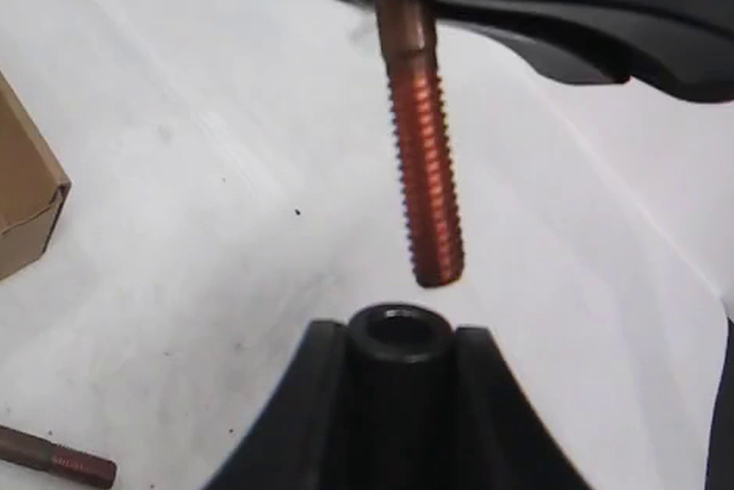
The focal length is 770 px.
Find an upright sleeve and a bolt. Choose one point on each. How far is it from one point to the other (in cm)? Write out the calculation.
Upright sleeve: pixel (401, 428), depth ≈ 9.7 cm
Bolt: pixel (419, 164), depth ≈ 10.3 cm
Offset in the image plane ≈ 3.3 cm
Depth offset = 10.3 - 9.7 = 0.6 cm
Straight-line distance = √(offset in the image plane² + depth offset²) = √(3.3² + 0.6²) = 3.4 cm
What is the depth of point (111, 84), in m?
0.370
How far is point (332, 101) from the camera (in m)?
0.454
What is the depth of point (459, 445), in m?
0.100
